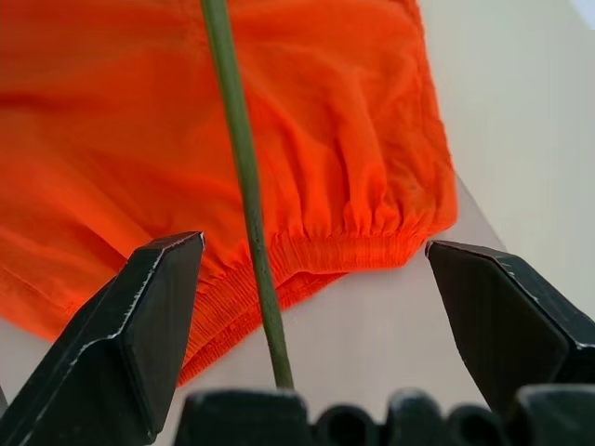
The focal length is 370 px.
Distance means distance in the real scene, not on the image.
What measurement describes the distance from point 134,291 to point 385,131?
287 mm

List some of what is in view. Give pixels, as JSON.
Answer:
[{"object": "wire", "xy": [244, 167]}]

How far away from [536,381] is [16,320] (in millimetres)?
245

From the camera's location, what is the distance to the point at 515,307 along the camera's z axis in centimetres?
6.5

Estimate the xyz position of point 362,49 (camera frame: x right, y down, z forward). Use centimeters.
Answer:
(6.4, -15.8, 33.4)

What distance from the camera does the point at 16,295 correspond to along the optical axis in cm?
20.8

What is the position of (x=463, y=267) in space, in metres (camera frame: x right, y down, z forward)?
(0.038, 0.010, 0.082)

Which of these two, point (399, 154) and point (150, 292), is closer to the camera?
point (150, 292)

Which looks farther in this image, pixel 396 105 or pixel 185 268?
pixel 396 105

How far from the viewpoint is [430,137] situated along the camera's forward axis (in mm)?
321

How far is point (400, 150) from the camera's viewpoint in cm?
30.9

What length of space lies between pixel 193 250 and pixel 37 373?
4.6cm

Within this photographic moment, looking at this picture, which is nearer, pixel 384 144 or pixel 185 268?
pixel 185 268

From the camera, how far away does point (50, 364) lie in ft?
0.172

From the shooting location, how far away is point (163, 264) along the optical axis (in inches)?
2.77

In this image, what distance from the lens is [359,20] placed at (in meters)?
0.339

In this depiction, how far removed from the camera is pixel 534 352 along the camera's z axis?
6.2 centimetres

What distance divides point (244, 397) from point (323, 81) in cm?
29.3
